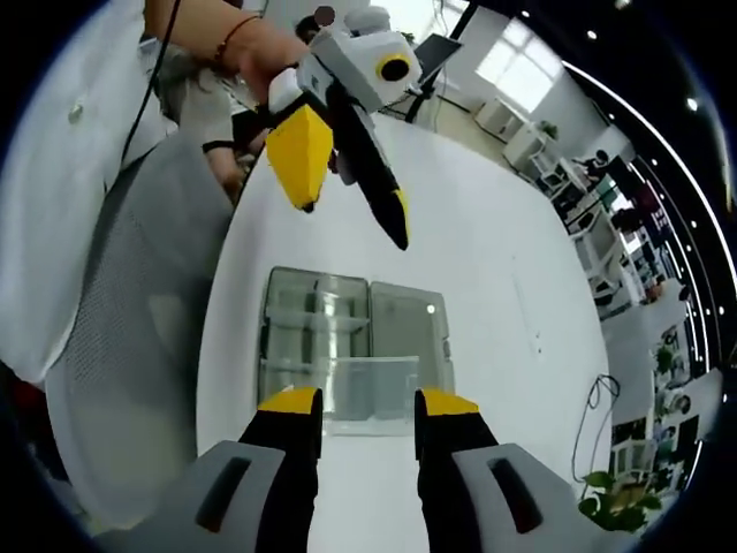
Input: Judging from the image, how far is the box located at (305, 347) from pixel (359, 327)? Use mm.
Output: 69 mm
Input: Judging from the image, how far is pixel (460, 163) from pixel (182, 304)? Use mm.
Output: 767 mm
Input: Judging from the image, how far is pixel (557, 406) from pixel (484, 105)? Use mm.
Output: 5090 mm
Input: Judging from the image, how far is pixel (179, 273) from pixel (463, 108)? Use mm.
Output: 5313 mm
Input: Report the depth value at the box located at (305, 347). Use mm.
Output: 275 mm
